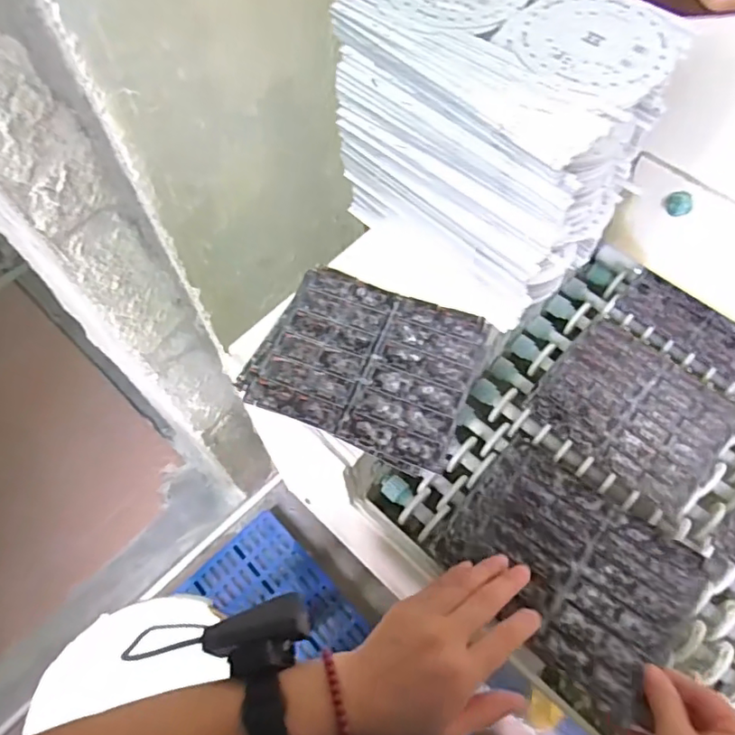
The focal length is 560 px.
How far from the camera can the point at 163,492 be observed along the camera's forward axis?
5.167ft

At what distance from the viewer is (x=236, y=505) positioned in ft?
4.94

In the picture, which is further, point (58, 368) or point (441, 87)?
point (58, 368)

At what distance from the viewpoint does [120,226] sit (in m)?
0.64

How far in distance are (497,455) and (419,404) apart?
0.417 ft

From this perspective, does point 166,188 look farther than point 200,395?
No

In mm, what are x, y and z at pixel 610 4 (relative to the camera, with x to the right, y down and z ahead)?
(152, -227, 353)

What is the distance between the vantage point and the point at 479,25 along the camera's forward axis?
0.35 meters

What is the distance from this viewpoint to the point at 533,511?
0.51 meters

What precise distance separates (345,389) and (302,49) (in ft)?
1.38

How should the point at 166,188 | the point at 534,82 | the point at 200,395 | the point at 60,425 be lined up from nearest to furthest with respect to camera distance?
the point at 534,82 < the point at 166,188 < the point at 200,395 < the point at 60,425

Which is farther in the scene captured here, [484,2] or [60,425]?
[60,425]

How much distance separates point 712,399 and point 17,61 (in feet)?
2.27

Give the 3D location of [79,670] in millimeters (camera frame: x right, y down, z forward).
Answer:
(-368, 386, 719)

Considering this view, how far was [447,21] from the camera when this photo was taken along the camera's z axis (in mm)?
350

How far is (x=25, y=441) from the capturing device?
6.096 ft

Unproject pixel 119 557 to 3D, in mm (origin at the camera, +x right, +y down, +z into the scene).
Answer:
(-666, 511, 1514)

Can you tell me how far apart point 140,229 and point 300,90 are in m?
0.25

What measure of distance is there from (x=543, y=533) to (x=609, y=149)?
315 millimetres

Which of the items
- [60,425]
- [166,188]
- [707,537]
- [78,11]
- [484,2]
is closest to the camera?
[484,2]

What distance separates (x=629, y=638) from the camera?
1.457ft

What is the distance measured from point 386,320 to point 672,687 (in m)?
0.35

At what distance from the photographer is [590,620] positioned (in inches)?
17.89
